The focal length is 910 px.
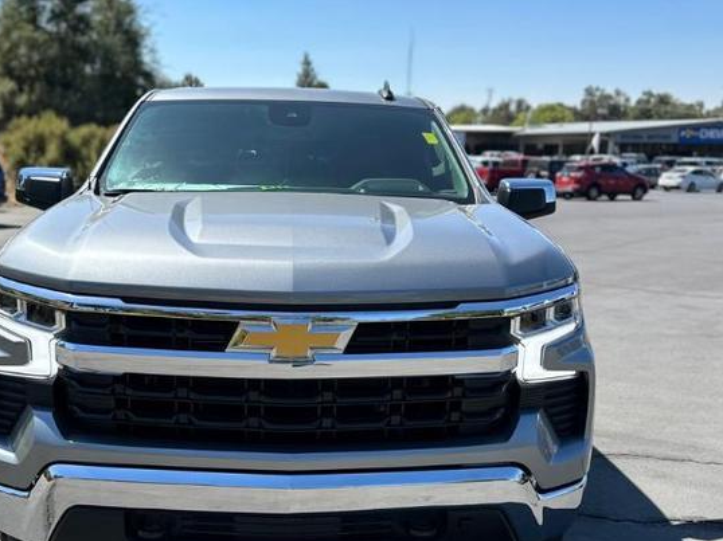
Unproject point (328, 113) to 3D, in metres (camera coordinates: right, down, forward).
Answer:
(-0.17, -0.81, 4.79)

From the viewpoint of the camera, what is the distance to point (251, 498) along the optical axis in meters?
2.60

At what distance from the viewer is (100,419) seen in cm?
273

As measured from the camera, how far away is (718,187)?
2379 inches

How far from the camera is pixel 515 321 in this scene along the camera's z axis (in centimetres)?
289

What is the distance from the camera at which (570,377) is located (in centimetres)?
298

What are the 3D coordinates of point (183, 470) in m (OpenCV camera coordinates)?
(-0.53, 0.59, 2.62)

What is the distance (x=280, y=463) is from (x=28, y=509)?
2.64 feet

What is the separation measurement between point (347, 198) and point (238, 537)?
5.41 ft

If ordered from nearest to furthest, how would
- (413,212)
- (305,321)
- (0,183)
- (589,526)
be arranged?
(305,321)
(413,212)
(589,526)
(0,183)

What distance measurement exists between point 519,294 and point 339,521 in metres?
0.91

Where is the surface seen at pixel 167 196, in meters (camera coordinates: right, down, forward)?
(-0.81, -0.31, 3.76)

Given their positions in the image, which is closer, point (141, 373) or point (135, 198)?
point (141, 373)

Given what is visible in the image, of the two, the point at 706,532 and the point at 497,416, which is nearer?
the point at 497,416

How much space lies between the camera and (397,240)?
9.97 ft

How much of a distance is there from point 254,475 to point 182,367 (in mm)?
386

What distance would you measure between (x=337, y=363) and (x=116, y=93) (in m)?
50.6

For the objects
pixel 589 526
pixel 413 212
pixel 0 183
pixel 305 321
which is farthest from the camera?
pixel 0 183

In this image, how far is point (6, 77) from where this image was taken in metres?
47.6

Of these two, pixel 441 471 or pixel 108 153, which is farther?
pixel 108 153

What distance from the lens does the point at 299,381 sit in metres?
2.70

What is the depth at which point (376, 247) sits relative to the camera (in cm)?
294

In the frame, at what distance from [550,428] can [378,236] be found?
0.84m
